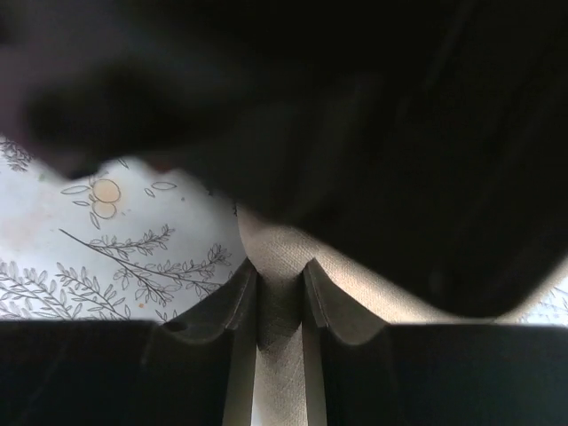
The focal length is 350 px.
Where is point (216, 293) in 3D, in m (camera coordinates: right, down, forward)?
(-0.019, 0.022, 0.099)

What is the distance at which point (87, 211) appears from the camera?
137mm

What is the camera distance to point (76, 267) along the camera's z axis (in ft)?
0.475

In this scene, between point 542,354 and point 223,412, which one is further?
point 223,412

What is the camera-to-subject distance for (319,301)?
3.68 inches

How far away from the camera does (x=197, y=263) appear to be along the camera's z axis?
0.151 meters

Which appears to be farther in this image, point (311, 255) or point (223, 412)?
point (311, 255)

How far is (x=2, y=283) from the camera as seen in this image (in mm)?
143

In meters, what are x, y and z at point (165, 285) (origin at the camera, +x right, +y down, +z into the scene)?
(-0.052, 0.030, 0.153)

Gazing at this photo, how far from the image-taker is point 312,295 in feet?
0.325

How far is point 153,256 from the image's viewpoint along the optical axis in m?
0.148

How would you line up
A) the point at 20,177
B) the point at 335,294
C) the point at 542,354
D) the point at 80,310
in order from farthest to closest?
the point at 80,310, the point at 20,177, the point at 335,294, the point at 542,354

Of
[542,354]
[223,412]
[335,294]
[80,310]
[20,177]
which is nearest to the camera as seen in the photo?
[542,354]

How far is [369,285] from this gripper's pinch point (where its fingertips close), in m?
0.041

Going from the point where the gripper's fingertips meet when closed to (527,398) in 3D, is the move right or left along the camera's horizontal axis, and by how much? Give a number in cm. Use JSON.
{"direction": "right", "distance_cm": 2.3}

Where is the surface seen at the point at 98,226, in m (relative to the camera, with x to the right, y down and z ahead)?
(-0.075, 0.004, 0.140)

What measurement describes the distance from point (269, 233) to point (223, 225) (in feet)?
0.095

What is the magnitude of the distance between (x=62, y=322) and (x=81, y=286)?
0.131 metres

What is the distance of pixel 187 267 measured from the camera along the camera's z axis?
0.497ft

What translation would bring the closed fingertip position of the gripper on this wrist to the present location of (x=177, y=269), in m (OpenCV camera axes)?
(-0.045, 0.004, 0.002)

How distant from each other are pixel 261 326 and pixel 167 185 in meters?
0.066

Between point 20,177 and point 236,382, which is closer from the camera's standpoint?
point 236,382

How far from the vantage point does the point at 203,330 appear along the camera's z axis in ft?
0.231

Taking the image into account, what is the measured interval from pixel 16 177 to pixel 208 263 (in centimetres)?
7.9

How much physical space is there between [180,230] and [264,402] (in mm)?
79

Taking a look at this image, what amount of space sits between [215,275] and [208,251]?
0.012m

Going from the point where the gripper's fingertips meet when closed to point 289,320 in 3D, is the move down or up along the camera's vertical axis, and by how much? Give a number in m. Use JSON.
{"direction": "down", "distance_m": 0.020}
